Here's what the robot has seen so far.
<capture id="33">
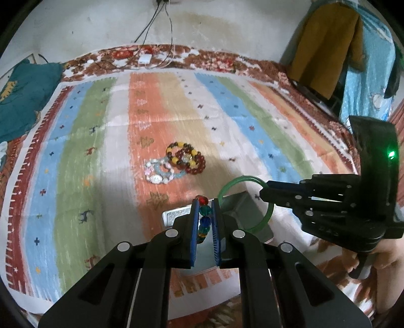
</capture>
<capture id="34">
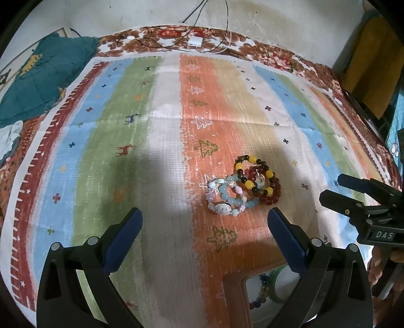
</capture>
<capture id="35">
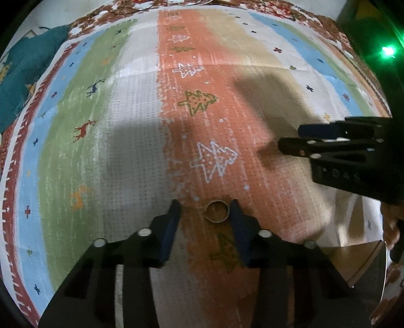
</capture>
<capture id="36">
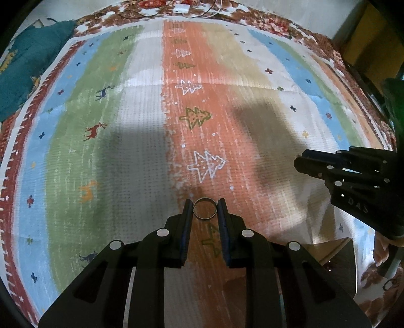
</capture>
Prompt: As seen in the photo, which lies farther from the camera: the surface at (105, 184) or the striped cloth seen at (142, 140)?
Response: the striped cloth seen at (142, 140)

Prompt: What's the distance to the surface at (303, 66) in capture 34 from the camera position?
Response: 71.2 centimeters

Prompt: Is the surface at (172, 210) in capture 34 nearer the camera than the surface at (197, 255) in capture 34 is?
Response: no

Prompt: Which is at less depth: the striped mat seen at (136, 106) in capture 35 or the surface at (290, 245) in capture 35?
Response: the surface at (290, 245) in capture 35

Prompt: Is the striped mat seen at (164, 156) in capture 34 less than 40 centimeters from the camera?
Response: yes

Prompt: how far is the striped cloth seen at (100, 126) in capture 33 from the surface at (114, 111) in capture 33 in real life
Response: 7.5 centimeters

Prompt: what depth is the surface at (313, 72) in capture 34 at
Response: 71.8 centimeters

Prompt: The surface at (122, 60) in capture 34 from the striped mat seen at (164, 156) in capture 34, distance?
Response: 51.5 centimeters

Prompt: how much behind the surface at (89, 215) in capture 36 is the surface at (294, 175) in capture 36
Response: 6.2 centimeters

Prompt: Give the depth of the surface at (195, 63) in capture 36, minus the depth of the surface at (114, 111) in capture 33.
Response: -13.7 centimeters

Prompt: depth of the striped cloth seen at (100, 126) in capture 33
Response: 34.5 centimeters

